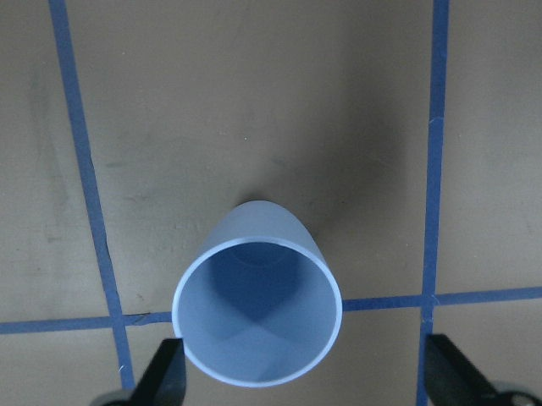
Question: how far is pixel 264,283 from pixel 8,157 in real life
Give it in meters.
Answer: 0.191 m

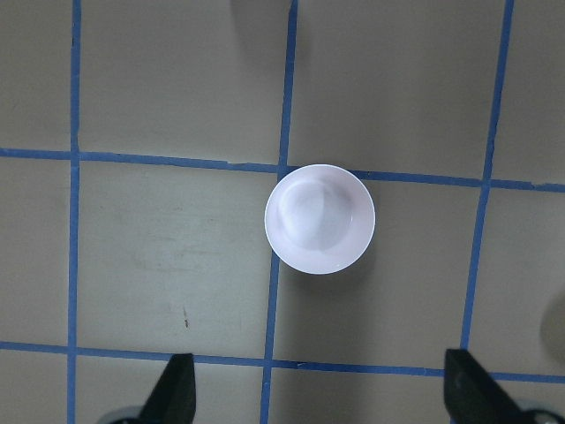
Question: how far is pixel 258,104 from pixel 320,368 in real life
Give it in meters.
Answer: 0.326 m

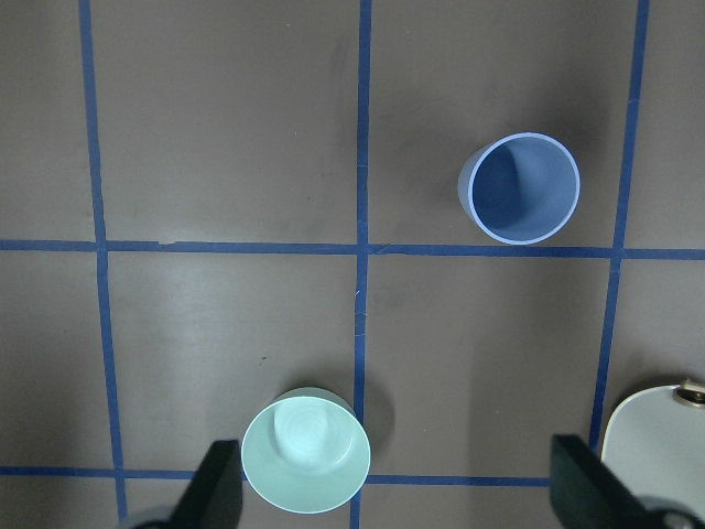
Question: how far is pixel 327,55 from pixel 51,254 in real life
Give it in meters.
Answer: 0.315 m

